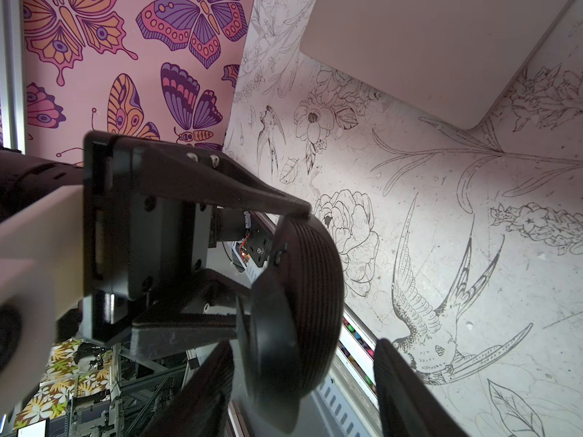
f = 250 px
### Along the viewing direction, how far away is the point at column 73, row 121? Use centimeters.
56.4 centimeters

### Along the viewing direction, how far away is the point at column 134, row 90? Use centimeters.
59.1 centimeters

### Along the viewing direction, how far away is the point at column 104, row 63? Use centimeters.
54.5 centimeters

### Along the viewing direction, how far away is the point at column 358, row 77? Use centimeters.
30.8 centimeters

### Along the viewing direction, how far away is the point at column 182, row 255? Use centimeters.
16.1 centimeters

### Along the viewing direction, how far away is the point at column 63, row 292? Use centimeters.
11.1 centimeters

